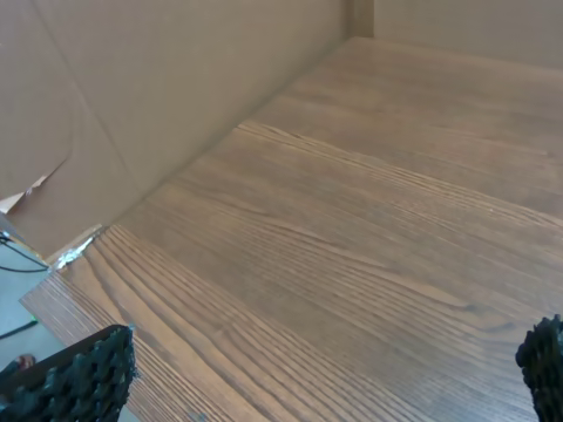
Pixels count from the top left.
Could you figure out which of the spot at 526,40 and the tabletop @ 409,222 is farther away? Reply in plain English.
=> The spot at 526,40 lies farther out.
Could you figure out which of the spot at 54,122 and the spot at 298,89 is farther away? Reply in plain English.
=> The spot at 298,89 lies farther out.
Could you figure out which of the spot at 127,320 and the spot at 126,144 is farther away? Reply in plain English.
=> The spot at 126,144 lies farther out.
